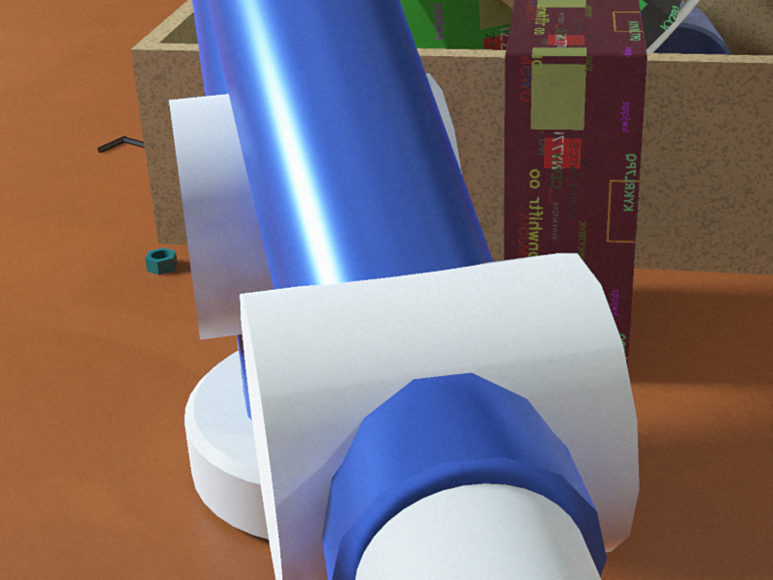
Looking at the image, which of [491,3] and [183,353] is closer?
[183,353]

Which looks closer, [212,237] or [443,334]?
[443,334]

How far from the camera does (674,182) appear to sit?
26.20 inches

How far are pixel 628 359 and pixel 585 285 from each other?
265 mm

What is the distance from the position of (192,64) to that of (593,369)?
408mm

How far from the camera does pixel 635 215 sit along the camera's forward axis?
0.551 metres

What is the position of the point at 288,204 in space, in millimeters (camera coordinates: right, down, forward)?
(-31, -27, 396)

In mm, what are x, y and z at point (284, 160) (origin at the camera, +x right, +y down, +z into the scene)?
(-33, -42, 404)

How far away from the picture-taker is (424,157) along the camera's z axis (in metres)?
0.400

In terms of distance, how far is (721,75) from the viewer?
633 millimetres

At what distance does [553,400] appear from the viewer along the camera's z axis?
33.8 cm

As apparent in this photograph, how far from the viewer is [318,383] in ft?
1.087

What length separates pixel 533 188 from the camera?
1.809ft

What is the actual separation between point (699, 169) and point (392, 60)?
287mm

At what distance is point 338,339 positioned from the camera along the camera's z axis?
34.0 cm

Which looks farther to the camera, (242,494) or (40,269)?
(40,269)

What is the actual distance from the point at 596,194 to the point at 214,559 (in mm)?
226
